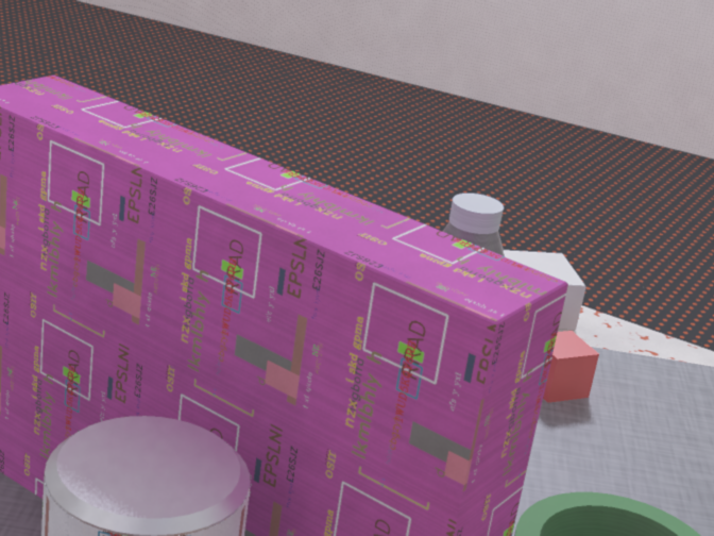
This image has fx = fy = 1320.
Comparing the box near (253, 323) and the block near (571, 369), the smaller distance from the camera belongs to the box.
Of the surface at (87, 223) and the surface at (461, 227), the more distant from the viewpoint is the surface at (461, 227).
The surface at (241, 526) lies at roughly 48.1 cm from the camera.
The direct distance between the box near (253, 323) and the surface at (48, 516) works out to 10.8 cm.
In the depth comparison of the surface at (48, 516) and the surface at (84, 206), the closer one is the surface at (48, 516).
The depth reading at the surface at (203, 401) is 54.8 cm.
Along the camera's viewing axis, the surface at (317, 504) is 52.4 cm out.
